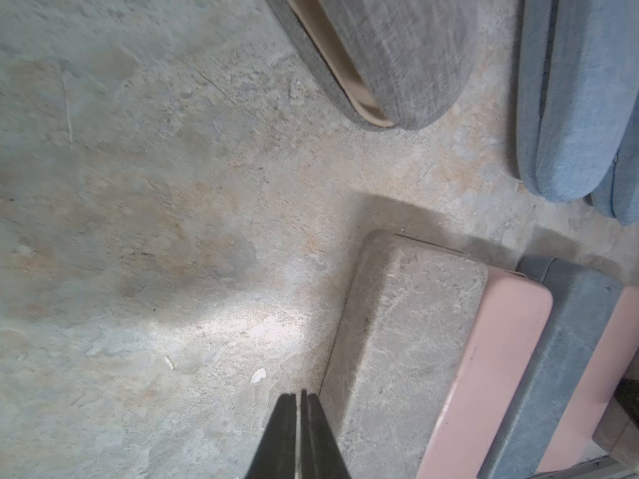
From this vantage point, how far off is the spot at (473, 209) in cm?
Answer: approx. 17 cm
Say the depth of the spot at (477, 179). Measure in cm.
Answer: approx. 17 cm
Depth reading at the spot at (228, 254) in cm?
Answer: approx. 12 cm
The spot at (130, 187) is how far from the camera in cm?
Answer: approx. 10 cm
Give the depth of the spot at (94, 327) relative to the camera. Measure in cm.
Answer: approx. 10 cm
Would you say the spot at (17, 232) sits under 20 cm away from the camera? Return a boolean.
Answer: true
